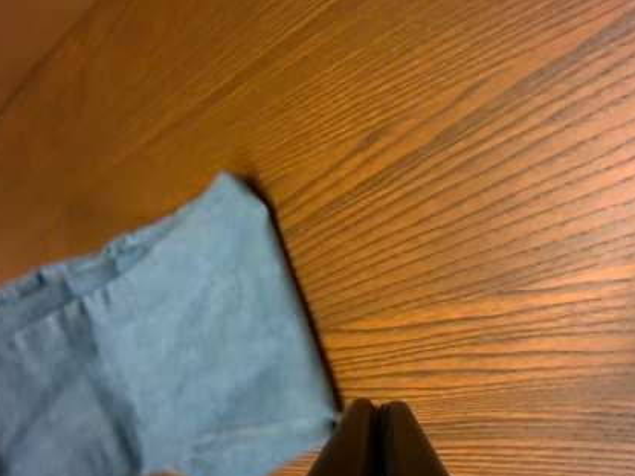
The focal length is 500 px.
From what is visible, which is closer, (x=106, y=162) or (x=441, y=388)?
(x=441, y=388)

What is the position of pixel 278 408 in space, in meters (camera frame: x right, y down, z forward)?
(-0.030, 0.134, 0.394)

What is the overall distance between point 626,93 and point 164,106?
38.6 centimetres

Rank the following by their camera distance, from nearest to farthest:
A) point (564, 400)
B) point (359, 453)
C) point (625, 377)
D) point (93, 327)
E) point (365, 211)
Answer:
point (359, 453) < point (625, 377) < point (564, 400) < point (365, 211) < point (93, 327)

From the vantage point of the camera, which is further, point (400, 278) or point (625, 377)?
point (400, 278)

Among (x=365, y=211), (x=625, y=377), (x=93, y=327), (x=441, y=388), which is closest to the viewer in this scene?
(x=625, y=377)

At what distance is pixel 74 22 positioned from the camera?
0.566 meters

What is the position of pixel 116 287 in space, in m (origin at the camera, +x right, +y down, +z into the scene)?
(-0.194, 0.049, 0.510)

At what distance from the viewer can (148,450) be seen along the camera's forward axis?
0.514m

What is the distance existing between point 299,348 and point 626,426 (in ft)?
0.717

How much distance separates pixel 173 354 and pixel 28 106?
0.400 meters

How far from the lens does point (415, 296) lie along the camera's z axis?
1.025 ft

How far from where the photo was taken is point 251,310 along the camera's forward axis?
40.5cm

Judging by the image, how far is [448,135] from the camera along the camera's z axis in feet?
0.954

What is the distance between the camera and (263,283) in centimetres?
39.3

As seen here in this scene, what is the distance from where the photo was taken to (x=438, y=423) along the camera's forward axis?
307 mm

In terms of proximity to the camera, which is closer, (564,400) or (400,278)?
(564,400)

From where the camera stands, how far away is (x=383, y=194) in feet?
1.062

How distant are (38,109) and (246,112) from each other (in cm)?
37.4

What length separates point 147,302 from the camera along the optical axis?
1.614 feet

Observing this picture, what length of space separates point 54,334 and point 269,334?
24.1cm

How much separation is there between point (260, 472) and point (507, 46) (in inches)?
14.65

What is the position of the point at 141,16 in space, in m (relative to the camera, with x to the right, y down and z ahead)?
(-0.164, -0.209, 0.490)
